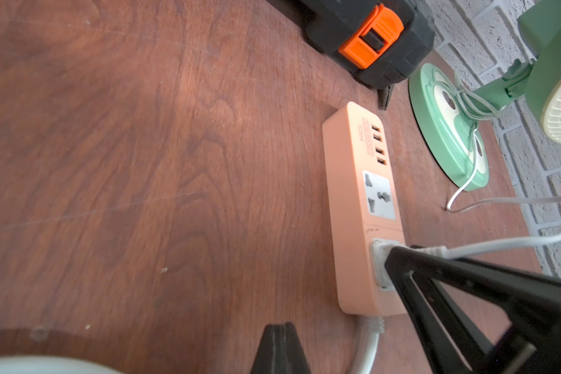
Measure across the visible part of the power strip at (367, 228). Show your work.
Physical size ~ 15.0 cm
Endpoints: (356, 103), (375, 315)
Size in the image = sqrt((375 - 356)**2 + (315 - 103)**2) = 213 px
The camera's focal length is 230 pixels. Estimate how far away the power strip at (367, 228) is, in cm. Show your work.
Distance from the camera = focal length * physical size / size in the image = 230 * 15.0 / 213 = 16.2 cm
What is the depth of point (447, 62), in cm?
57.4
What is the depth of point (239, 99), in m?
0.161
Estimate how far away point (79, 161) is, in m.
0.101
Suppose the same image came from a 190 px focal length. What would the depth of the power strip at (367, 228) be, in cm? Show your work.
Distance from the camera = focal length * physical size / size in the image = 190 * 15.0 / 213 = 13.4 cm
